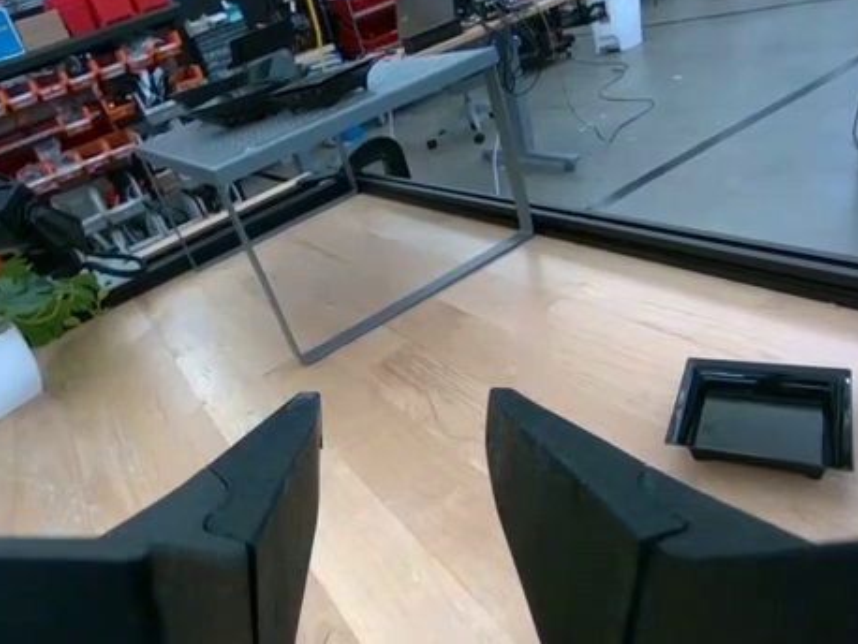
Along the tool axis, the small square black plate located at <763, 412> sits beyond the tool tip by 13.8 centimetres.
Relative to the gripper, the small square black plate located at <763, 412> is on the right.
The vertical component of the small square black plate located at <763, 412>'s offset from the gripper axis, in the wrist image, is 8.0 centimetres down.
